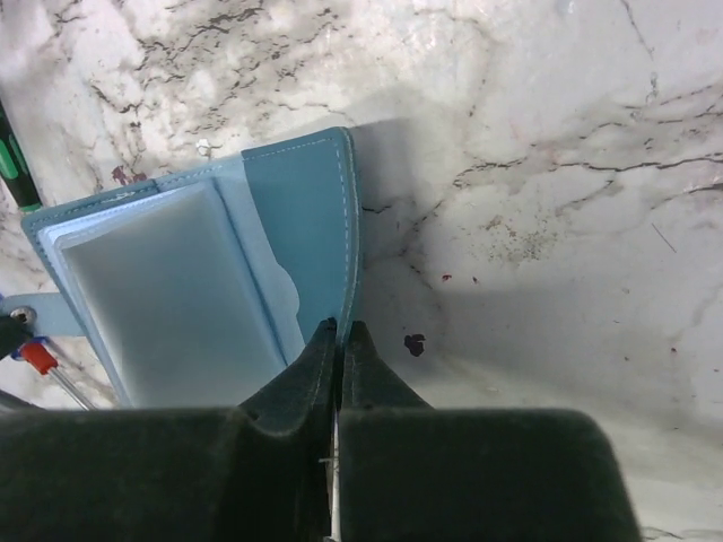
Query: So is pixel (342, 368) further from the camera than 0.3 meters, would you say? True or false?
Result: false
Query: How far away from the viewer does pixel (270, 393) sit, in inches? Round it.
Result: Approximately 3 inches.
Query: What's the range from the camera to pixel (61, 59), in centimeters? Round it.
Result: Maybe 18 centimeters.
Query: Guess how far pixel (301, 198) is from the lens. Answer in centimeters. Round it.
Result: The camera is 14 centimeters from pixel (301, 198).
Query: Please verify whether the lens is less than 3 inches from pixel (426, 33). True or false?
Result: false
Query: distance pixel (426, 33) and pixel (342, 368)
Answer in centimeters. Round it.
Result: Roughly 9 centimeters in a straight line.
